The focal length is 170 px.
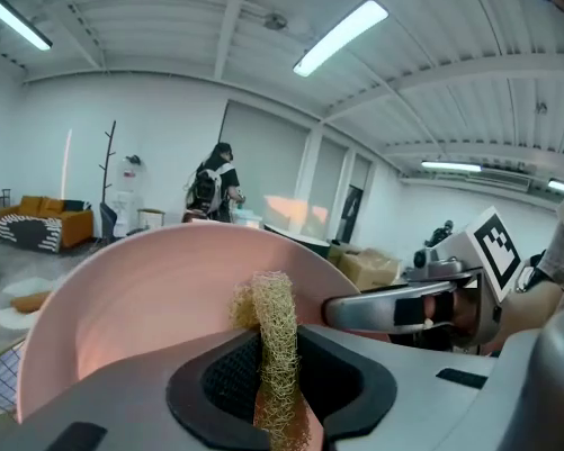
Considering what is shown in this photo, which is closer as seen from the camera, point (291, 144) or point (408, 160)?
point (291, 144)

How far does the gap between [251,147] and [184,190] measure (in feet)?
4.340

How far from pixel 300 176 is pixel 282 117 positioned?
113.8 centimetres

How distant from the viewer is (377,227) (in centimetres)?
435.5

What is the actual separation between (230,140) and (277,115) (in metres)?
0.963

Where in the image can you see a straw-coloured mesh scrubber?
(275, 339)

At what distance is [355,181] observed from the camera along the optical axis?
390.9 cm

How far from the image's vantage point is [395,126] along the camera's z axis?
262.0 cm

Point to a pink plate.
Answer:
(135, 305)

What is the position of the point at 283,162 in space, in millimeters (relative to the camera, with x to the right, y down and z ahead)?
(25, -1173, 3104)

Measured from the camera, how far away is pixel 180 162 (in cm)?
228.1

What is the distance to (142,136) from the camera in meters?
1.934

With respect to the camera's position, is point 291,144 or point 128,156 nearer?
point 128,156

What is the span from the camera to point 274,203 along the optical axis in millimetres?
3191

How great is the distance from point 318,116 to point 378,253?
8.598 ft

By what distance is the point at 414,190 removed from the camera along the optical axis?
4323mm

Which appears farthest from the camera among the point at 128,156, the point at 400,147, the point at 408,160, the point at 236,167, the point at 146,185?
the point at 408,160

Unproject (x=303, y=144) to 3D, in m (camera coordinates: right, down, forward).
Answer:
(0.419, -1.586, 3.200)

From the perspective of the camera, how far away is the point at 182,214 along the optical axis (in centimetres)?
242.4
